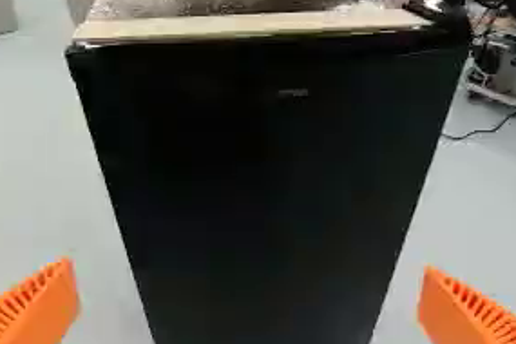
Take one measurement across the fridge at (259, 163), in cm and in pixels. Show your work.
Physical span ≈ 46.3 cm
Endpoints: (101, 168), (431, 158)
Span in pixels = sqrt((431 - 101)^2 + (168 - 158)^2) = 330 px
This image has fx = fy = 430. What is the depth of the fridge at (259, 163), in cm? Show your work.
Depth = focal length * physical span / span in pixels = 430 * 46.3 / 330 = 60.3 cm
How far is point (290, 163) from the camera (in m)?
0.603
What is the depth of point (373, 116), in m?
0.566
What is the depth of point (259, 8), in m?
0.565
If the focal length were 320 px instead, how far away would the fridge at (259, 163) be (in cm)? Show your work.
Depth = focal length * physical span / span in pixels = 320 * 46.3 / 330 = 44.9 cm
